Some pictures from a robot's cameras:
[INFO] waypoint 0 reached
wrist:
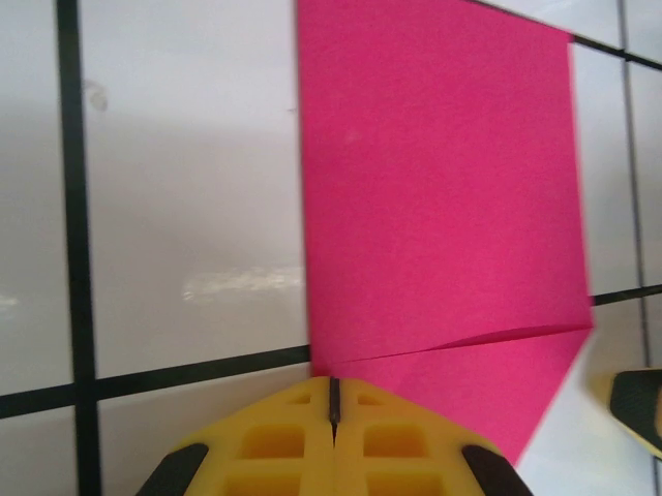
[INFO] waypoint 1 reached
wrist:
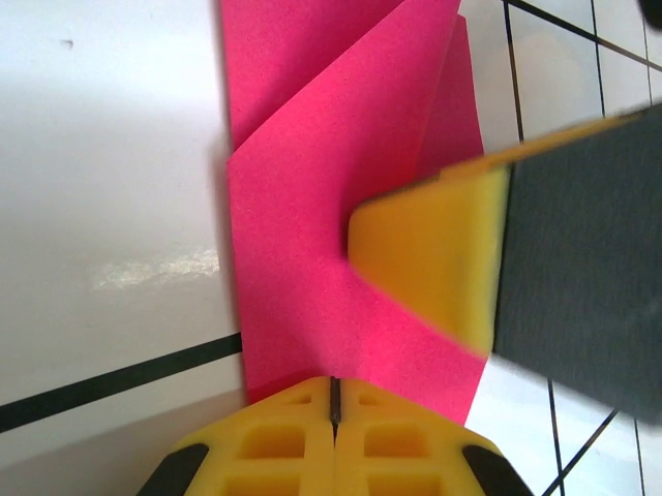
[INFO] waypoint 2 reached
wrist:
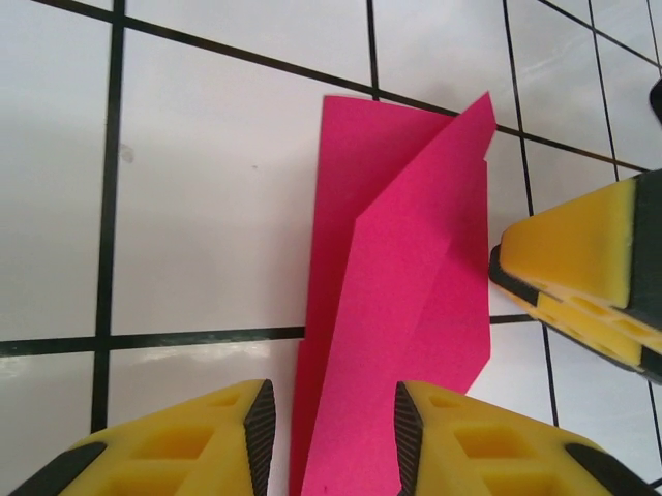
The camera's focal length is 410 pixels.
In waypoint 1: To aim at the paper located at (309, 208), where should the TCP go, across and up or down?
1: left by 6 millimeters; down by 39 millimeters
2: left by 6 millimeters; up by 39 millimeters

2

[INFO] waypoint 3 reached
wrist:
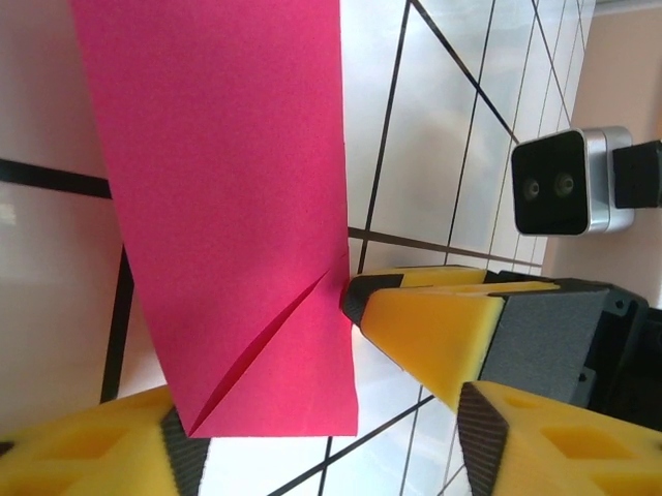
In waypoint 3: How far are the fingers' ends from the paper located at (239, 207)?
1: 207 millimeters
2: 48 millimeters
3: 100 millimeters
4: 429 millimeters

2

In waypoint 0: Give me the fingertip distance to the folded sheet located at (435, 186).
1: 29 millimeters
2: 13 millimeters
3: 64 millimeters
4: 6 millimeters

3

